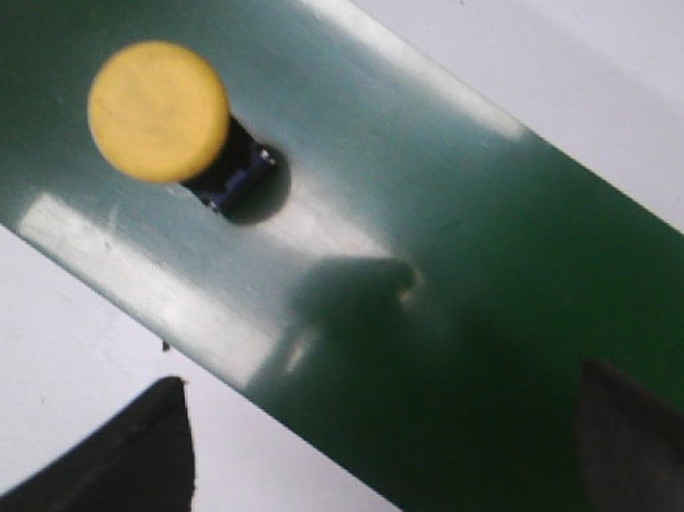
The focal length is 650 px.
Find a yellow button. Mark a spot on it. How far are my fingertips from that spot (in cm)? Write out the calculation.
Where the fingertips would meet: at (394, 420), depth ≈ 11.7 cm
Yellow button: at (157, 98), depth ≈ 17.8 cm
Forward = object depth − fingertip depth = 17.8 − 11.7 = 6.1 cm
Right of the fingertips ≈ -6.3 cm
Down from the fingertips ≈ -7.1 cm
Straight-line distance = √(forward² + right² + down²) = √(6.1² + (-6.3)² + (-7.1)²) = 11.3 cm
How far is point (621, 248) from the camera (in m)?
0.250
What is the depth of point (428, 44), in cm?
32.6
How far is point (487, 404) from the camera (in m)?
0.248
